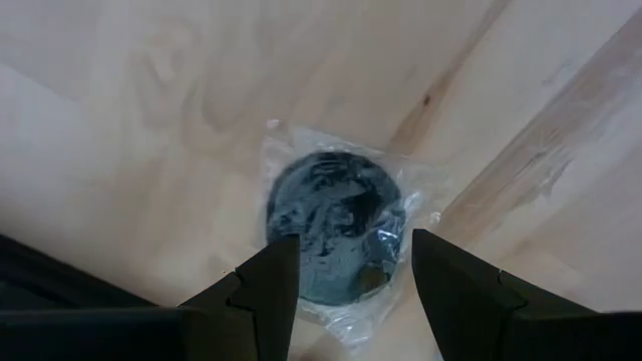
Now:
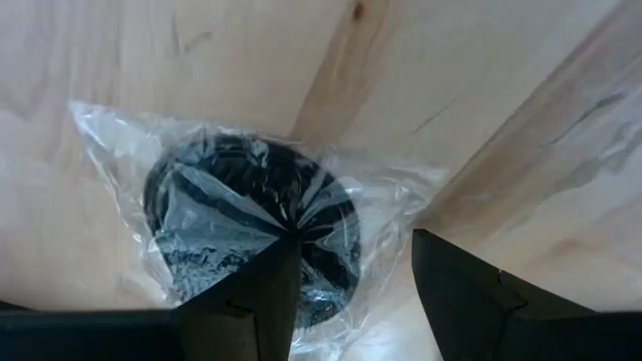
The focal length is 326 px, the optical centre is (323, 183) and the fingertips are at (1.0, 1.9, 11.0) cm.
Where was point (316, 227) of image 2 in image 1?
[379, 217]
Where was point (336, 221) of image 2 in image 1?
[390, 214]
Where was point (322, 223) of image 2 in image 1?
[383, 214]
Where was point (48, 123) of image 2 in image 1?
[232, 135]
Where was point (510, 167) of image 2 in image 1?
[492, 189]
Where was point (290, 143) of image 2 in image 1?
[381, 155]
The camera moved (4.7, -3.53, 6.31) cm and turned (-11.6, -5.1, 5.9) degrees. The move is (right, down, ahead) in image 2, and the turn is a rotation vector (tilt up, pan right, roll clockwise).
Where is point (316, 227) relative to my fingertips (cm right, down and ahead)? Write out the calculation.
In image 1: (379, 217)
Lens distortion: small
With the camera's turn undone = (379, 217) rotated by (11.6, 5.1, -5.9) degrees = (409, 143)
Parallax in x = 409 - 316 = 93 px
Pixels from centre = 409 - 323 = 86 px
Depth = (focal length · move right - pixels from centre · move ahead) / parallax = (326 · 4.7 - 86 · 6.31) / 93 = (1532.2 - 542.66) / 93 = 989.54 / 93 = 10.6 cm
Right of the camera = (x - centre x) · depth / focal length = (316 - 323) · 10.6 / 326 = -0.2 cm
Down from the camera = (y - centre y) · depth / focal length = (227 - 183) · 10.6 / 326 = 1.4 cm
From the fingertips = (right, down, depth) - fingertips = (-0.2, 1.4, 10.6) - (1.0, 1.9, 11.0) = (-1.2, -0.5, -0.4) cm
Would the fingertips close on that exact spot? yes
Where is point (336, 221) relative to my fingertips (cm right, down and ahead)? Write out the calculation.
In image 1: (390, 214)
Lens distortion: small
With the camera's turn undone = (390, 214) rotated by (11.6, 5.1, -5.9) degrees = (421, 139)
Parallax in x = 421 - 336 = 85 px
Pixels from centre = 421 - 323 = 98 px
Depth = (focal length · move right - pixels from centre · move ahead) / parallax = (326 · 4.7 - 98 · 6.31) / 85 = (1532.2 - 618.38) / 85 = 913.82 / 85 = 10.8 cm
Right of the camera = (x - centre x) · depth / focal length = (336 - 323) · 10.8 / 326 = 0.4 cm
Down from the camera = (y - centre y) · depth / focal length = (221 - 183) · 10.8 / 326 = 1.3 cm
From the fingertips = (right, down, depth) - fingertips = (0.4, 1.3, 10.8) - (1.0, 1.9, 11.0) = (-0.6, -0.6, -0.2) cm
Would the fingertips close on that exact spot? yes
